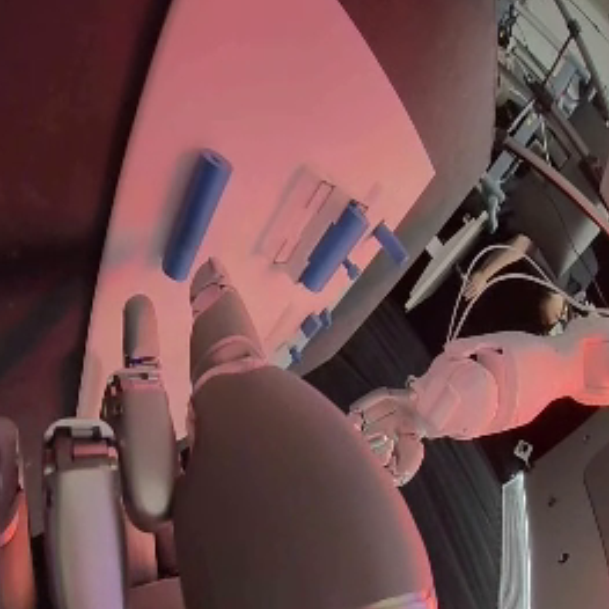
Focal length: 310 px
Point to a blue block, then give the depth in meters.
334,248, 0.233 meters
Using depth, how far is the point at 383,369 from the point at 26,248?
1.984 meters.
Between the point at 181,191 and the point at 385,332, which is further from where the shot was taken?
The point at 385,332.
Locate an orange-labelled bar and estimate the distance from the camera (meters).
Not in view.
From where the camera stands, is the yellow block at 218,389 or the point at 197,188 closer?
Can't see any yellow block.
